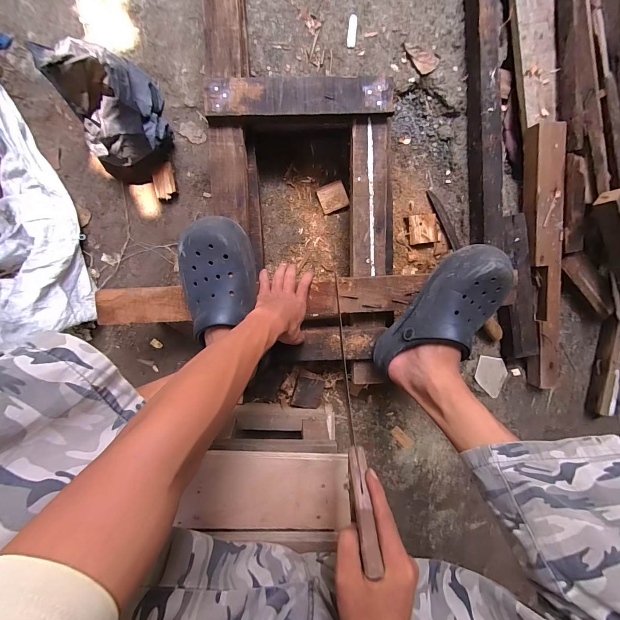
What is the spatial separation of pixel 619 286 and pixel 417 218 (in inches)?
17.54

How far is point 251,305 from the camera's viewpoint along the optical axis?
470mm

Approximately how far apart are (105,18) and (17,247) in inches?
18.83

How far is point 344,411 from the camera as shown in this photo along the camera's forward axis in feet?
2.355

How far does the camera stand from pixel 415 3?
62.2 centimetres

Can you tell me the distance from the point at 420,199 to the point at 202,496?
2.268 feet

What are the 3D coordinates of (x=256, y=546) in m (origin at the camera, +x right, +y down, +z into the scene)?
(-0.065, 0.286, 0.376)

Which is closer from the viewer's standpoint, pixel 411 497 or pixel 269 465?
pixel 269 465

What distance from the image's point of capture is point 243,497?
17.94 inches

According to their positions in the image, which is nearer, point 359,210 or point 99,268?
point 359,210

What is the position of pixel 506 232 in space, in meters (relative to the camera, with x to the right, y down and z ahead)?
(0.413, -0.165, 0.644)

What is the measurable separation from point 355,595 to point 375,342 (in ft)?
1.200

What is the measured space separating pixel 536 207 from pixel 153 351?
0.896m

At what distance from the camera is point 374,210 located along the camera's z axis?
564mm

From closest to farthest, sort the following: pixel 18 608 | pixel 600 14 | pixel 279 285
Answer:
pixel 18 608 → pixel 279 285 → pixel 600 14

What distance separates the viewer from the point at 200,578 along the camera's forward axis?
31.0 centimetres

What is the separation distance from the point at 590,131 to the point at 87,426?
37.96 inches

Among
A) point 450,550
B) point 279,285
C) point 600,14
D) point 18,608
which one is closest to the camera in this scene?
point 18,608

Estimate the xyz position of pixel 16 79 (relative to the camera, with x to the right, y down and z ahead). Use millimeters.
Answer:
(-583, -459, 593)

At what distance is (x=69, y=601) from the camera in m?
0.153

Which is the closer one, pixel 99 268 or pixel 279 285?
pixel 279 285

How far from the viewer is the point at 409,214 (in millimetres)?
665

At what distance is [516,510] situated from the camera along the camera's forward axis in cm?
35.9
